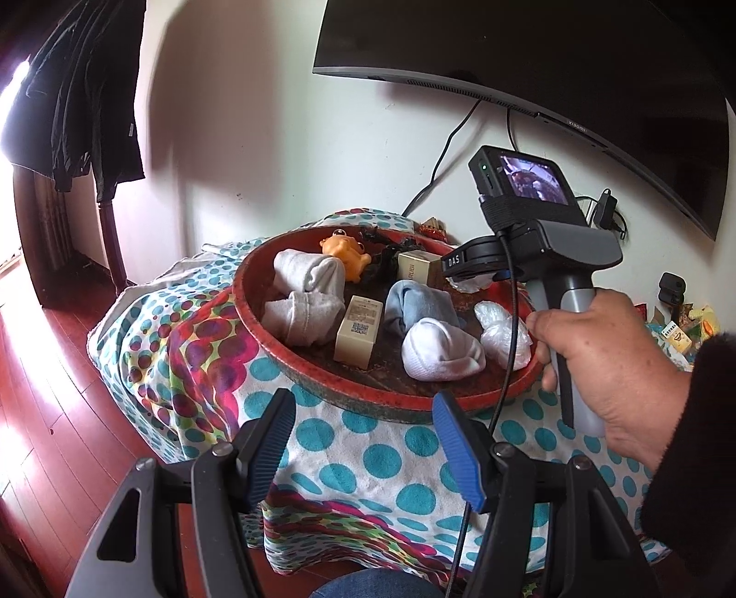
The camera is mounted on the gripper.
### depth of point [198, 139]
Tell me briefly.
In this image, the depth of point [198, 139] is roughly 61.1 cm.

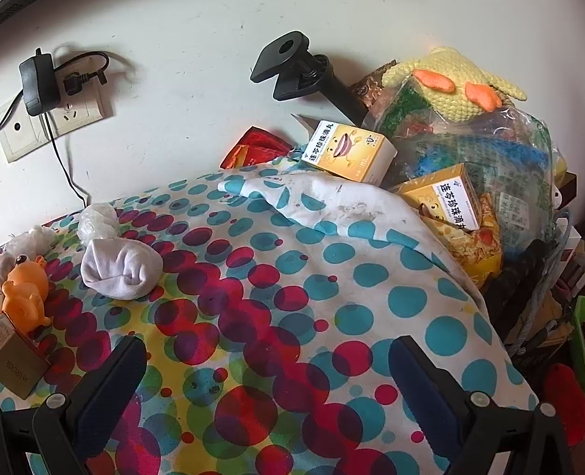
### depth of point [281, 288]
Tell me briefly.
In this image, the depth of point [281, 288] is roughly 20.0 cm.

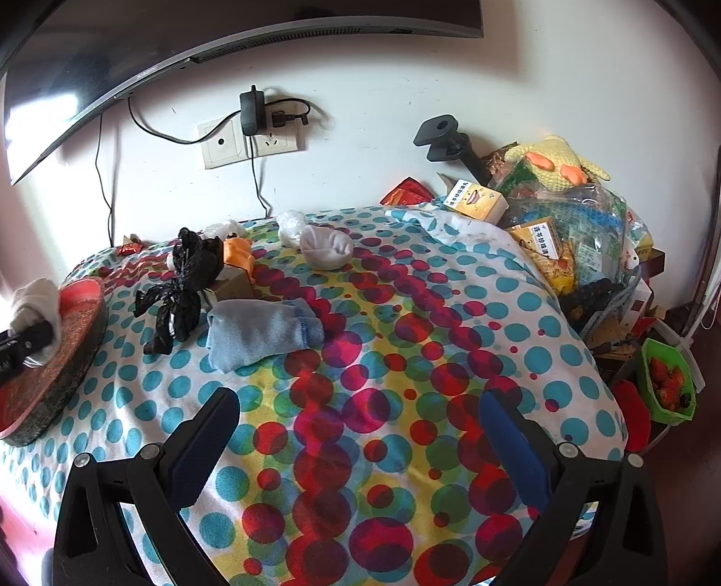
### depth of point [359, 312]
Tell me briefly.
In this image, the depth of point [359, 312] is roughly 25.8 cm.

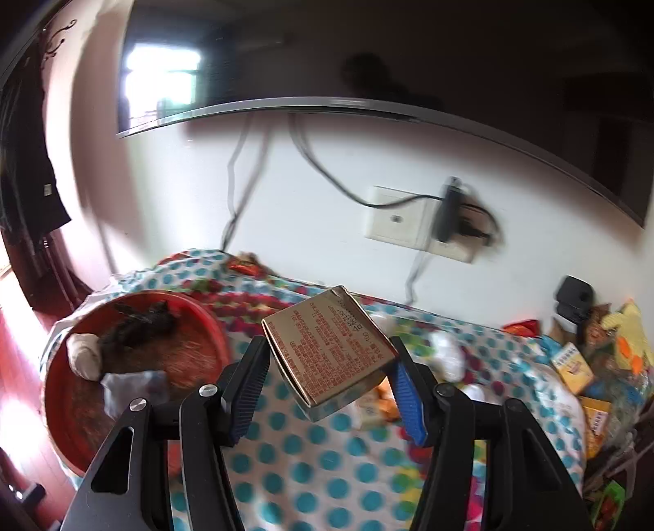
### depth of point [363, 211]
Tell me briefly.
In this image, the depth of point [363, 211] is roughly 38.2 cm.

